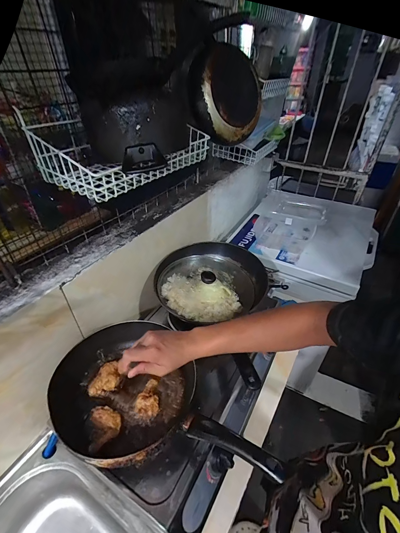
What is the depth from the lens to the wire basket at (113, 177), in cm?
57.3
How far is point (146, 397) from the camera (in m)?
0.538
